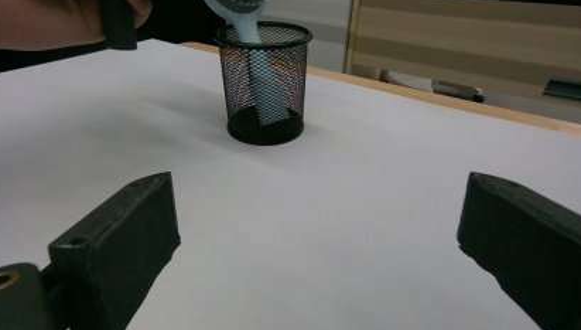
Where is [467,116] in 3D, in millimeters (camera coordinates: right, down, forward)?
(212, -58, 367)

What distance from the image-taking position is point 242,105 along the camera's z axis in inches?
11.34

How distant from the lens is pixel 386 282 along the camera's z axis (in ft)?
0.597

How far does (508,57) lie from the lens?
1174 mm

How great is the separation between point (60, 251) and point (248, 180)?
0.675 ft

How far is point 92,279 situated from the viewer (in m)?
0.055

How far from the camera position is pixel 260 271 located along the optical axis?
0.187 meters

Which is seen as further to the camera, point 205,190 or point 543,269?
point 205,190

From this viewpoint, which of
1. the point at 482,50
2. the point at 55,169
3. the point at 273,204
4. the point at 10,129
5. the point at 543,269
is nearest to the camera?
the point at 543,269

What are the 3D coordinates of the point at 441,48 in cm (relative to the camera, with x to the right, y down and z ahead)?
(63.4, -48.6, 128.1)

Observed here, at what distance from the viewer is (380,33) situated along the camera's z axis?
4.524 ft

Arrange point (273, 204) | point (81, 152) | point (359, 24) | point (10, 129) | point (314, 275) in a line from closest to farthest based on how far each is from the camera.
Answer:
point (314, 275) < point (273, 204) < point (81, 152) < point (10, 129) < point (359, 24)

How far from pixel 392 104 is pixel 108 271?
1.273 ft

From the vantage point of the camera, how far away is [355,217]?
0.743ft

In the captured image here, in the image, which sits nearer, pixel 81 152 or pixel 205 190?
pixel 205 190

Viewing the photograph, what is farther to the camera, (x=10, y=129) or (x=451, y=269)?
(x=10, y=129)

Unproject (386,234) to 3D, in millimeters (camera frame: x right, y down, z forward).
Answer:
(67, 48, 213)

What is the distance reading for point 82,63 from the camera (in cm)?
50.4

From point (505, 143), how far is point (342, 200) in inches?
8.00

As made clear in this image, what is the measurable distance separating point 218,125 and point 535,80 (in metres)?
1.340

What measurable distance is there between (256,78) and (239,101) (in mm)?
30

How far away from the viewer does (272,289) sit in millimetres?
176

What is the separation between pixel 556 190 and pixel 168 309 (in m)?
0.309
